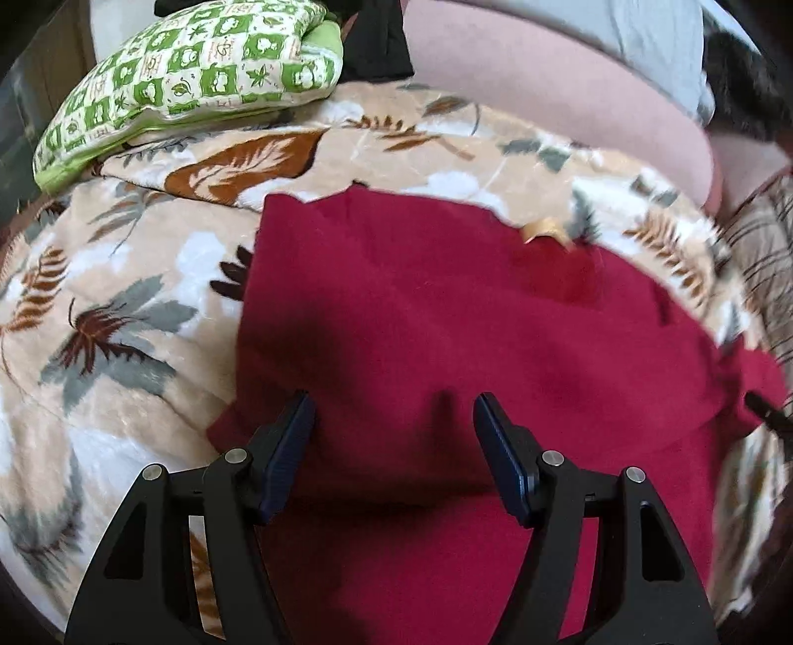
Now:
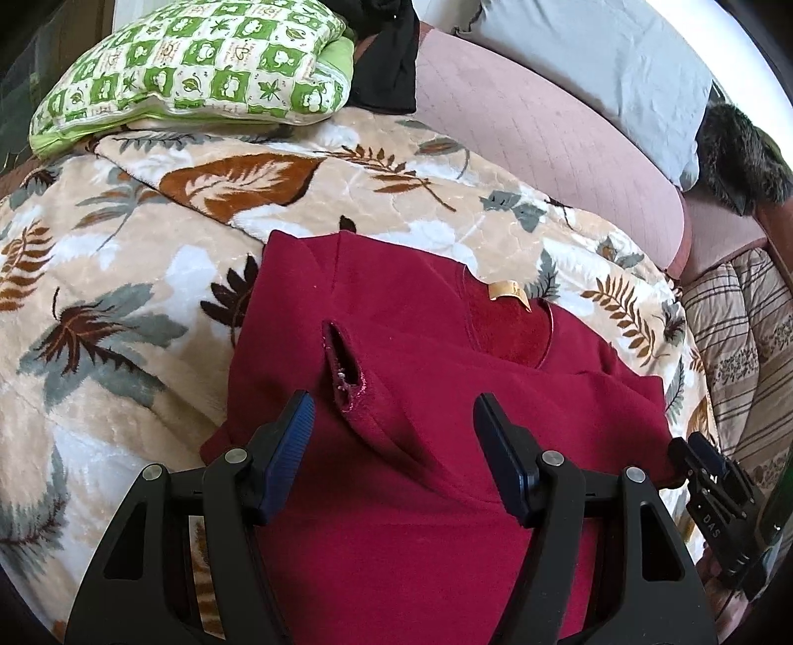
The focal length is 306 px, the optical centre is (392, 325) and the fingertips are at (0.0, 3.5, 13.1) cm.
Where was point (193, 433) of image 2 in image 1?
[203, 415]
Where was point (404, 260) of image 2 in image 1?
[424, 210]
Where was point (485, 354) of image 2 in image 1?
[528, 299]
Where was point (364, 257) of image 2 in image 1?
[379, 211]
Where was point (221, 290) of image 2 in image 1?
[230, 268]
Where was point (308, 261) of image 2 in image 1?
[316, 222]
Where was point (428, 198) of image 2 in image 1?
[443, 151]
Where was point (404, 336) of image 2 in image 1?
[432, 283]
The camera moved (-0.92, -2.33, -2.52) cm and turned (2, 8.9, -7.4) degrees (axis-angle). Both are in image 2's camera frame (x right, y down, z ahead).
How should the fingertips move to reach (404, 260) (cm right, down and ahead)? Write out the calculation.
Match in image 1: (424, 210)
Lens distortion: too large to triangulate
Depth by eye ~ 23.5 cm
Right of the camera = (x - centre x) * depth / focal length = (404 - 392) * 23.5 / 306 = 0.9 cm
Down from the camera = (y - centre y) * depth / focal length = (260 - 325) * 23.5 / 306 = -5.0 cm
Offset = (right, down, depth) - fingertips = (0.9, -5.0, 23.5) - (0.0, 3.5, 13.1) = (0.9, -8.5, 10.4) cm
Between the fingers? no
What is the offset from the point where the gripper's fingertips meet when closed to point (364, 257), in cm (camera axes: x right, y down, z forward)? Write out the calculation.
Match in image 1: (379, 211)
Lens distortion: too large to triangulate
Depth by eye ~ 22.1 cm
Right of the camera = (x - centre x) * depth / focal length = (364 - 392) * 22.1 / 306 = -2.0 cm
Down from the camera = (y - centre y) * depth / focal length = (257 - 325) * 22.1 / 306 = -4.9 cm
Offset = (right, down, depth) - fingertips = (-2.0, -4.9, 22.1) - (0.0, 3.5, 13.1) = (-2.0, -8.4, 9.0) cm
Between the fingers? no
